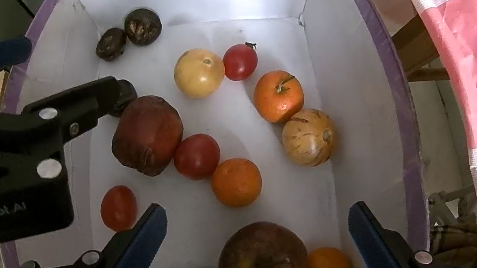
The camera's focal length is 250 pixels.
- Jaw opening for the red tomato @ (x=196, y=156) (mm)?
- Maybe 36 millimeters.
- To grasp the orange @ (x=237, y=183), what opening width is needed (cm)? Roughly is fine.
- Something like 4 centimeters.
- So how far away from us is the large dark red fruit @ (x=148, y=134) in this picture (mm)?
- 177 millimeters, roughly.
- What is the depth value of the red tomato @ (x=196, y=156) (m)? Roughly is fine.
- It's about 0.19 meters away.
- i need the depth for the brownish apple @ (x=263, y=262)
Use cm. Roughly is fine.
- The camera is 15 centimeters from the brownish apple @ (x=263, y=262).
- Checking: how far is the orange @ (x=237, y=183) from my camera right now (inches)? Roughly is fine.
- It's roughly 8 inches from the lens.
